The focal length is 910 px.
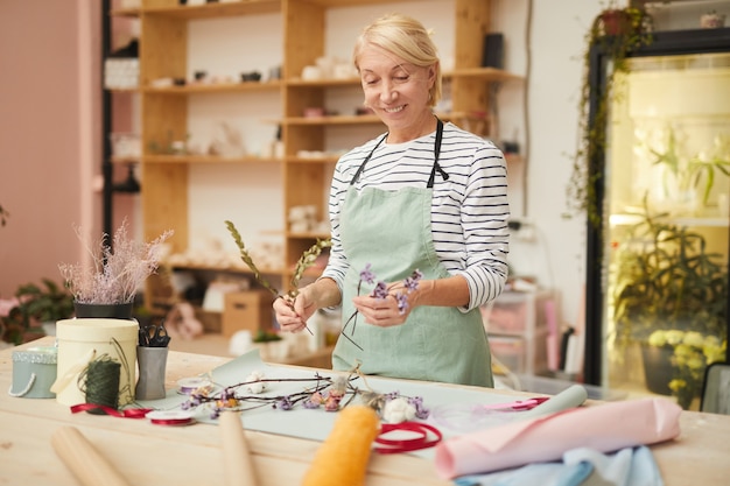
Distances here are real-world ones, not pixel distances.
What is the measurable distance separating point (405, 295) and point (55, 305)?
3.30m

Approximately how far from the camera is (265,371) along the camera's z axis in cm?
203

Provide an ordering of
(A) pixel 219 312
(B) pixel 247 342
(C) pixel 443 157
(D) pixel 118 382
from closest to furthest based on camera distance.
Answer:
(D) pixel 118 382
(C) pixel 443 157
(B) pixel 247 342
(A) pixel 219 312

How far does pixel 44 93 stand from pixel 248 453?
4.70 meters

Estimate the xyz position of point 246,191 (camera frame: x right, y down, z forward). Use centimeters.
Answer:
(-74, -32, 568)

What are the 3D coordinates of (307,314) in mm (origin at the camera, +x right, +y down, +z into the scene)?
(-126, 155, 1988)

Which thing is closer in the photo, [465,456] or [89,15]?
[465,456]

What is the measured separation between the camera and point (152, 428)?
1.64m

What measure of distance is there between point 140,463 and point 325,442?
0.32 m

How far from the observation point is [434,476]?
4.58ft

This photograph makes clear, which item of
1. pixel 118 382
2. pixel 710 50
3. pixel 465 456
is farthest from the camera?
pixel 710 50

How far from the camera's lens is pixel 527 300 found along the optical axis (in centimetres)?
457

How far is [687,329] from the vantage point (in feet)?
14.1

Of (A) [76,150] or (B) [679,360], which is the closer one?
(B) [679,360]

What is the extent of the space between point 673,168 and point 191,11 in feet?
9.64

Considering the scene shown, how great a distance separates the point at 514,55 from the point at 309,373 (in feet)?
10.7

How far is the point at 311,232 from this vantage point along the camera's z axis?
5055 millimetres

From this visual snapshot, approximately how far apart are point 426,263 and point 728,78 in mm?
2711

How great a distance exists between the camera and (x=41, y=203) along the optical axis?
18.2ft

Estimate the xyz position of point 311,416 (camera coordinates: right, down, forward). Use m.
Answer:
(-0.10, 0.32, 1.70)

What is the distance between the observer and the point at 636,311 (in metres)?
4.42

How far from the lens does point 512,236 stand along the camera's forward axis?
16.0 feet

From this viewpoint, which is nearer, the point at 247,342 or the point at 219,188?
the point at 247,342
